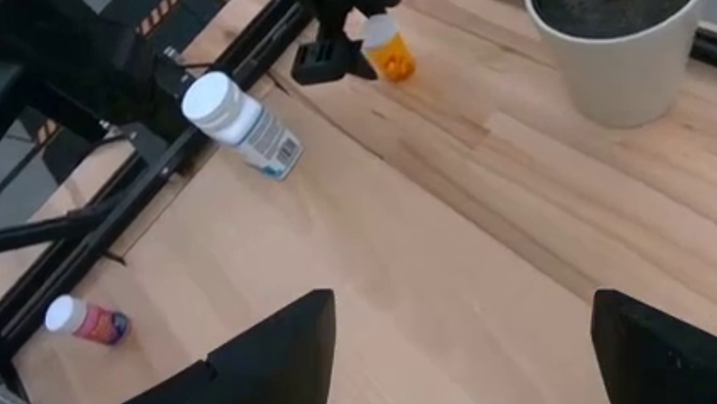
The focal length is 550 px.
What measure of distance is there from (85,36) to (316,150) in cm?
32.4

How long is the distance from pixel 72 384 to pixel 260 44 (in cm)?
47.8

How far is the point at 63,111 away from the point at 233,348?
159.1 centimetres

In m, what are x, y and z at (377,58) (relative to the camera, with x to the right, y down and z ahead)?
(0.023, -0.158, 0.615)

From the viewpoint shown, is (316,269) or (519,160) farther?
(519,160)

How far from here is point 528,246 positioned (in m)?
0.476

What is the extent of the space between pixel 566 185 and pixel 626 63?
13.0cm

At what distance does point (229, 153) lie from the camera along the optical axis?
0.479 m

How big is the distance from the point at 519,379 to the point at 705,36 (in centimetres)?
37.9

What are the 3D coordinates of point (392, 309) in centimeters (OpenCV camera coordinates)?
(2.2, 6.7, 34.2)

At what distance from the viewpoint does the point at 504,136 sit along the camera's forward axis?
538mm

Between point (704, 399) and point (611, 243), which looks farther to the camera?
point (611, 243)

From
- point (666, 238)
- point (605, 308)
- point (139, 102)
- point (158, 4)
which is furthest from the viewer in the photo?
point (158, 4)

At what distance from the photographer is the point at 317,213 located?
40.6 cm

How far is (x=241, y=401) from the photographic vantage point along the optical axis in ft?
0.212

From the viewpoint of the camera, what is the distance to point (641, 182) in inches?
17.80

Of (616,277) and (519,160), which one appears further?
(519,160)

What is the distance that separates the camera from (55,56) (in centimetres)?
61.0

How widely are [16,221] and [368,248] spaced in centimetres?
243.3

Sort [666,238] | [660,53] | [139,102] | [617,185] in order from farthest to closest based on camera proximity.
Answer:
[139,102]
[617,185]
[666,238]
[660,53]

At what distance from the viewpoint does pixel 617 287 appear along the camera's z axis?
0.423 meters

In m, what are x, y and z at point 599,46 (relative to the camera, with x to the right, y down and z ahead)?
(0.171, -0.110, 0.377)

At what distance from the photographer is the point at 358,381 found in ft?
1.092
